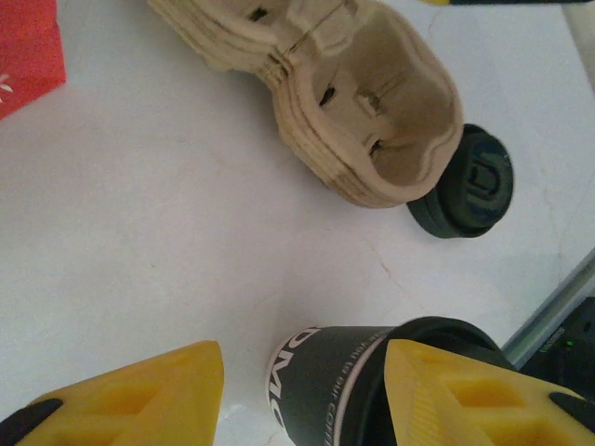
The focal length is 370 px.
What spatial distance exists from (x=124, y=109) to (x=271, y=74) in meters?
0.085

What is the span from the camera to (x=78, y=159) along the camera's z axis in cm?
18.8

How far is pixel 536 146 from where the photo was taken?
391 mm

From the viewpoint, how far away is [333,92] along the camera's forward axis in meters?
0.235

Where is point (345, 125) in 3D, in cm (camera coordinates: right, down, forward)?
(3.0, -6.2, 23.5)

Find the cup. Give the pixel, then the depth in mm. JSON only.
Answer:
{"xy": [338, 381], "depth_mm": 139}

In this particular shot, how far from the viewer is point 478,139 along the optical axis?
0.267m

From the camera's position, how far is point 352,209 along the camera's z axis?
265 millimetres

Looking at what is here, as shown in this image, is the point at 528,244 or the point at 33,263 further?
the point at 528,244

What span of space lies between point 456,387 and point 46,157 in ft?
0.666

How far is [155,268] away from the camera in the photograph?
0.649 ft

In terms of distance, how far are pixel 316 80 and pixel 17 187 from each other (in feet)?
0.522

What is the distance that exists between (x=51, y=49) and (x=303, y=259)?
0.171 meters

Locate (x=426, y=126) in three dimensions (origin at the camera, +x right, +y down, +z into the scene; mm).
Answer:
(82, -61, 234)

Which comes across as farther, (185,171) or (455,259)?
(455,259)

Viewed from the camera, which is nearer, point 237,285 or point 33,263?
point 33,263

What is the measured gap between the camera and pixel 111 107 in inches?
7.85

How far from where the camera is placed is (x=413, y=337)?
0.134 meters
